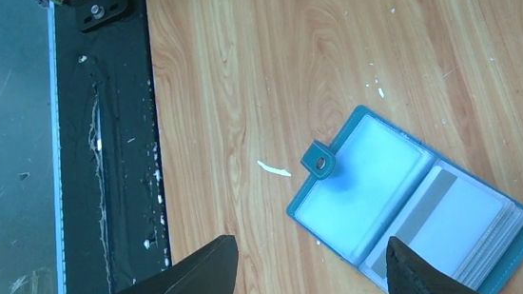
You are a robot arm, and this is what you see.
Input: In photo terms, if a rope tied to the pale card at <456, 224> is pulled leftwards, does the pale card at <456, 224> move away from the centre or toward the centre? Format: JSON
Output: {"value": "toward the centre"}
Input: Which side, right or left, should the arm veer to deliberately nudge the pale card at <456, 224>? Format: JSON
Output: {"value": "right"}
